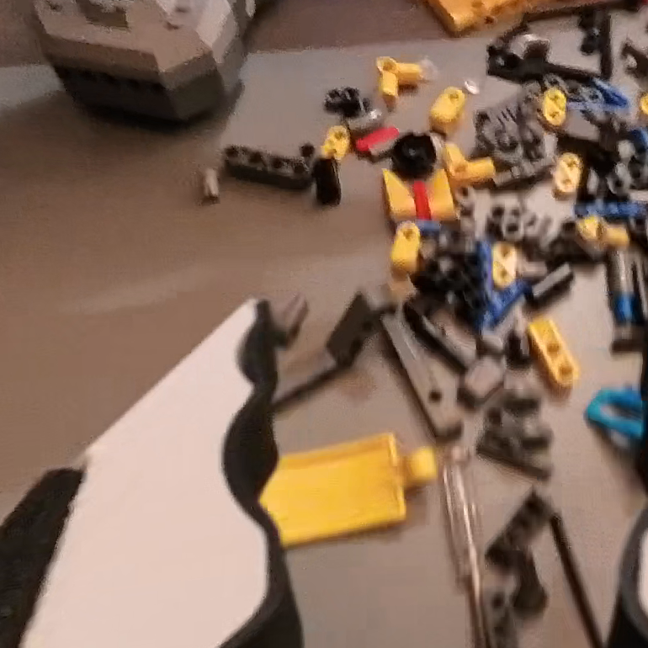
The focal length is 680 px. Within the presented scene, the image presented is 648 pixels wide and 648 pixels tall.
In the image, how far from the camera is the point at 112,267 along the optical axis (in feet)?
0.806

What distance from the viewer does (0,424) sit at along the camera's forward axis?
22.5 cm

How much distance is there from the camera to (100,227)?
254 millimetres

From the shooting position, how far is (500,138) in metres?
0.235

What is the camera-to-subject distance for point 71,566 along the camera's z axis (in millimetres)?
82

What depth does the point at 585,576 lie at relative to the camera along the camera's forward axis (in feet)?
0.570

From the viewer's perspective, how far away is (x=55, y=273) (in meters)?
0.248

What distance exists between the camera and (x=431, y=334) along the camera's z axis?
0.686 ft

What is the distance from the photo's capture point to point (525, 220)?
222mm
